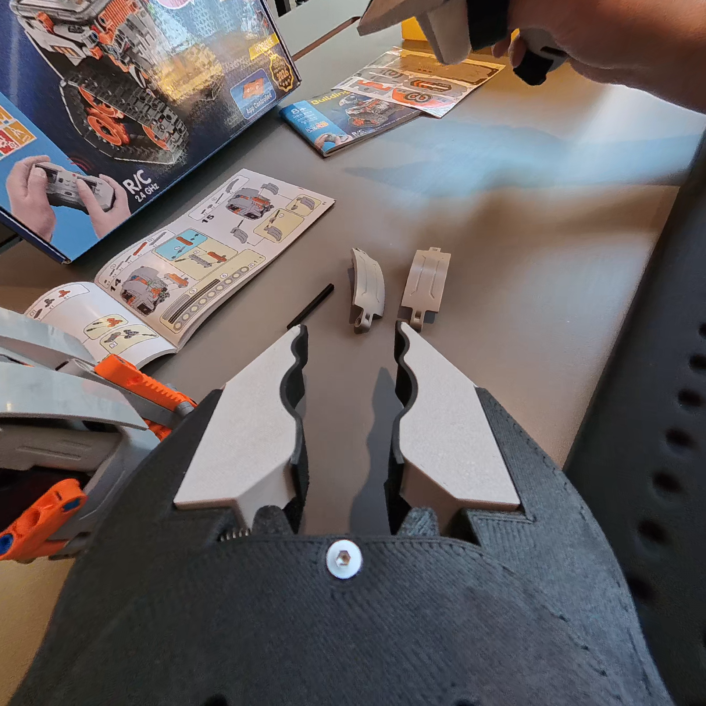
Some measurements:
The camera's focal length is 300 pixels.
**does the camera sit more than 440 millimeters from the grey table at (535,267)**
no

**From this vantage point, how far off is the thin black axle rod at (311,305)?**
approx. 210 millimeters

**I'm trying to tell which is farther from the camera, the glossy kit box at (126,95) or the sticker sheet at (416,82).**
the sticker sheet

**How long would a straight line from the grey table at (535,267) to the open instruction booklet at (183,275) be?**
approx. 263 millimeters

**Is the distance from the camera to the point at (532,444) greater than the distance to the point at (303,282)?**
no

**Report the depth value at the part-built model at (65,439).**
approx. 88 millimeters

**How much farther away does the open instruction booklet at (183,275) sit than the point at (697,274)?**
approx. 71 millimeters

**Is the point at (615,565) farther from the camera than the point at (569,163), or is it the other way around?**
the point at (569,163)

